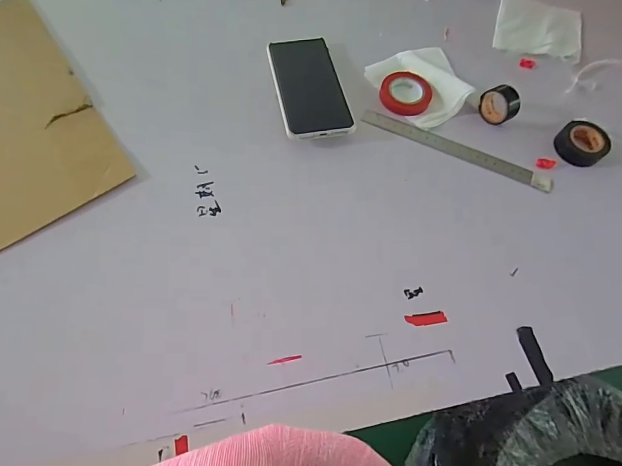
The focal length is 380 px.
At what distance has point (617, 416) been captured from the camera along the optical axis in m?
0.84

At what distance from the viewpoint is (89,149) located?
16.23 inches

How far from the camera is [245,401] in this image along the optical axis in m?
0.32

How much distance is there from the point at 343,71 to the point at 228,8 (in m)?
0.22

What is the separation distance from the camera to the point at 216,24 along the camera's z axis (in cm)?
56.7

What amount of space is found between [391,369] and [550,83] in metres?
0.42

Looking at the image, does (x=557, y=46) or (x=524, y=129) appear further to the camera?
(x=557, y=46)

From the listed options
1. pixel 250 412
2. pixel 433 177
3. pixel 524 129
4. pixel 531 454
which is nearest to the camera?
pixel 250 412

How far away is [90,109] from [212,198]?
0.19 m

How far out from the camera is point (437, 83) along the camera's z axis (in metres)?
0.48

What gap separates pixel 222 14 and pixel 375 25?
0.23 meters

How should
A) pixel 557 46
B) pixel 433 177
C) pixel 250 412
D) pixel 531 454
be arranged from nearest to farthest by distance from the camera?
pixel 250 412
pixel 433 177
pixel 557 46
pixel 531 454

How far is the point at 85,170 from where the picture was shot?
40.3 cm

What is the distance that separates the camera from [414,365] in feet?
1.13

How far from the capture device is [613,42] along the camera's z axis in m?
0.58

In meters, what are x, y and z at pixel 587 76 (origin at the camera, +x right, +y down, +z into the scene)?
(0.358, -0.203, 0.522)

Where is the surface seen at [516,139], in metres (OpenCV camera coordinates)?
(0.244, -0.112, 0.475)

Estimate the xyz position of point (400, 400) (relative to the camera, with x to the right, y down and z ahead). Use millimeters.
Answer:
(75, 143, 333)

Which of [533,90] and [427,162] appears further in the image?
[533,90]

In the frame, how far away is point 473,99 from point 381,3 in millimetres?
213

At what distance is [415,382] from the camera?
1.109ft

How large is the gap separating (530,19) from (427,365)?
516mm

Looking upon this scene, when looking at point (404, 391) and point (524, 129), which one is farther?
point (524, 129)
